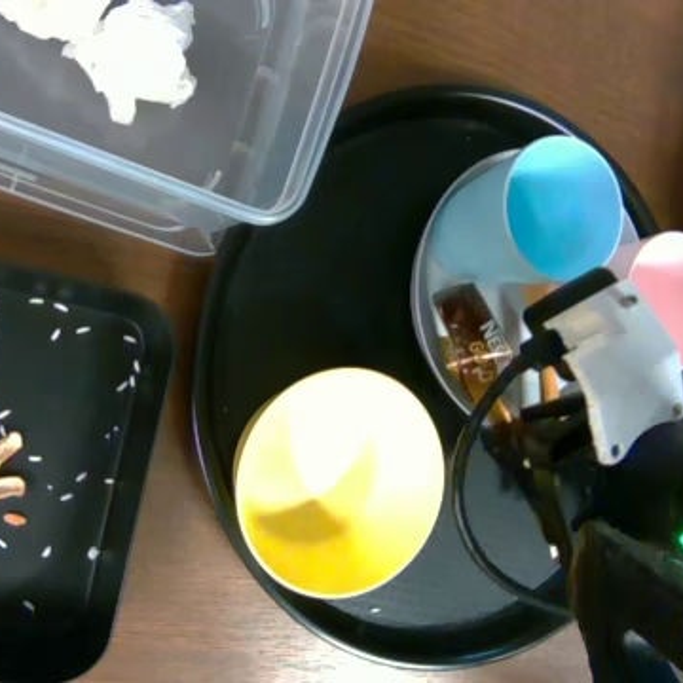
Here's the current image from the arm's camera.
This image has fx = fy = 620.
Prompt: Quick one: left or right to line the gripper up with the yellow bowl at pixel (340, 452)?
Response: right

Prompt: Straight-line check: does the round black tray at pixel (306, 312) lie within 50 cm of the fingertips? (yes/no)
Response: yes

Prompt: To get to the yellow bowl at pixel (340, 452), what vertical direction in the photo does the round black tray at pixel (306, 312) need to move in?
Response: down

